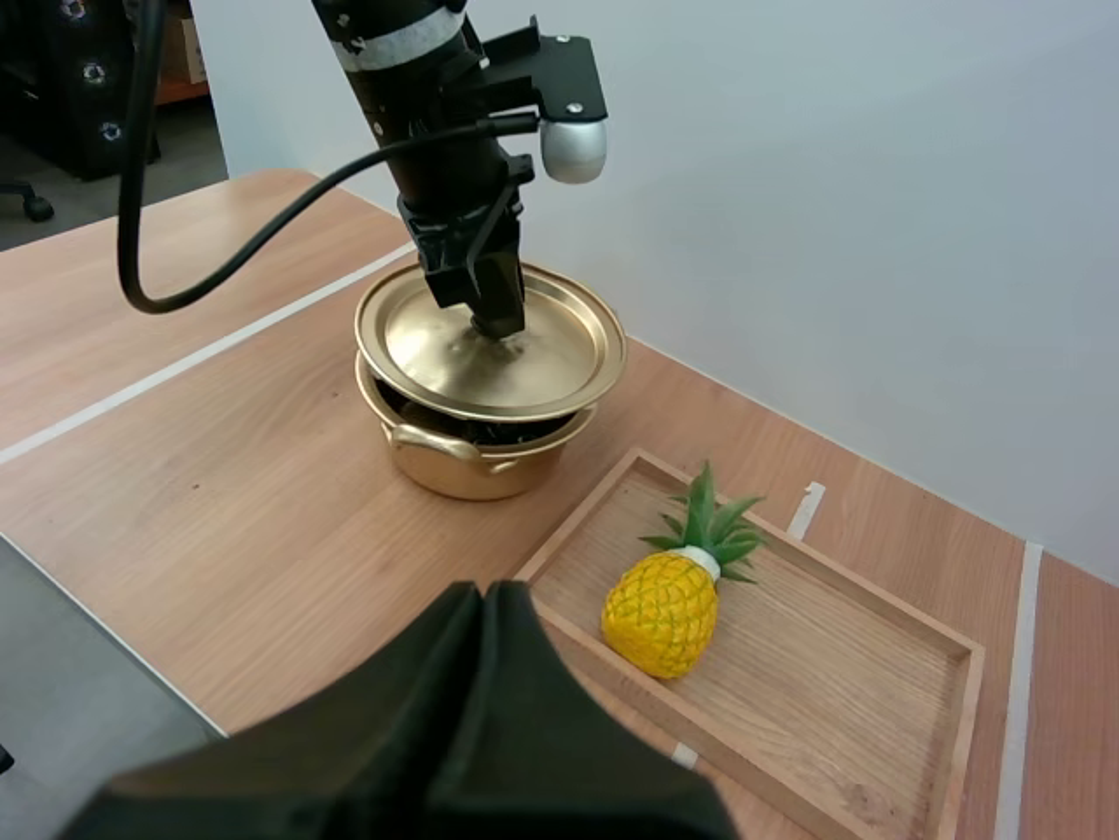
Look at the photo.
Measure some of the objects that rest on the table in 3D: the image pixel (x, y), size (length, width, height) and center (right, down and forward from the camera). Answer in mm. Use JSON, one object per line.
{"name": "gold metal pot", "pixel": [450, 466], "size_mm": [138, 45, 90], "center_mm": [-55, 33, 424]}

